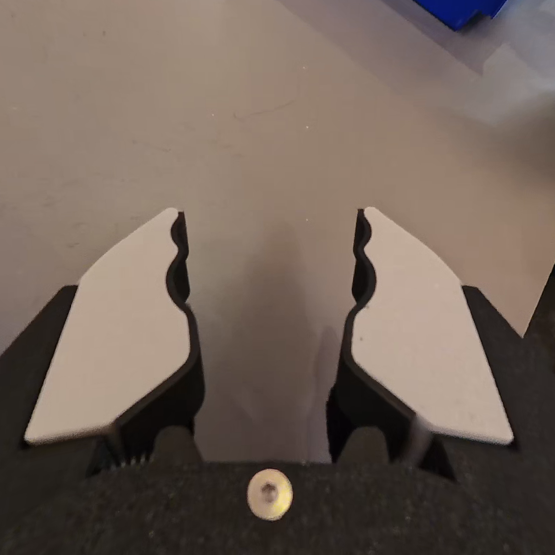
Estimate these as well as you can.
1. Would you say the point at (x=444, y=42) or the grey table seen at (x=73, y=59) is farther from the camera?
The point at (x=444, y=42)
2. Would you say the point at (x=386, y=80) or the point at (x=238, y=239) is farther from the camera?
The point at (x=386, y=80)
3. Would you say the point at (x=194, y=216) or the point at (x=490, y=28) is farther from the camera?
The point at (x=490, y=28)
4. Quick one: depth of the point at (x=4, y=97)?
0.190 metres
